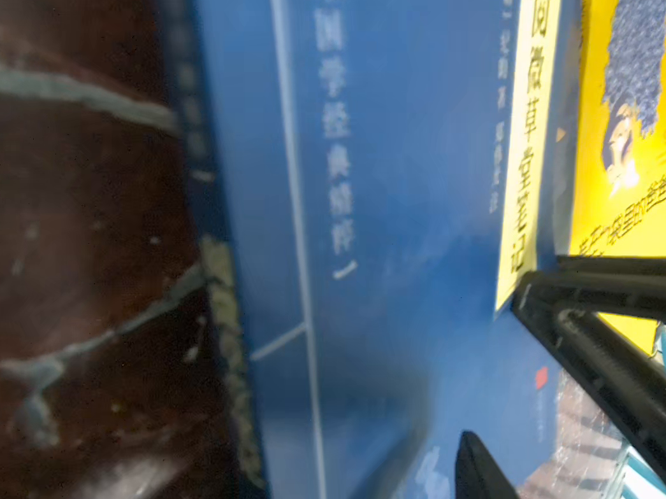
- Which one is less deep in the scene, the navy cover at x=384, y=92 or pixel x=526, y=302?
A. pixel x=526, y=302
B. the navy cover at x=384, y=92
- B
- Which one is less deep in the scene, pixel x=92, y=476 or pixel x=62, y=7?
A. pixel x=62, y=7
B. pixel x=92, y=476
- A
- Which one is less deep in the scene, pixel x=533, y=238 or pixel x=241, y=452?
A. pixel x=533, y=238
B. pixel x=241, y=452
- B
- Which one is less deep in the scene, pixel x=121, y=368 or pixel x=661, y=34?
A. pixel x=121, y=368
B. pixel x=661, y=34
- A
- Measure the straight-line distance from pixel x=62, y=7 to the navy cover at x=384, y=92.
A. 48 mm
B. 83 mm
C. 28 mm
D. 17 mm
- A
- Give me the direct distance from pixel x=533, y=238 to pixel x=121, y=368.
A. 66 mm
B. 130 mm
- B
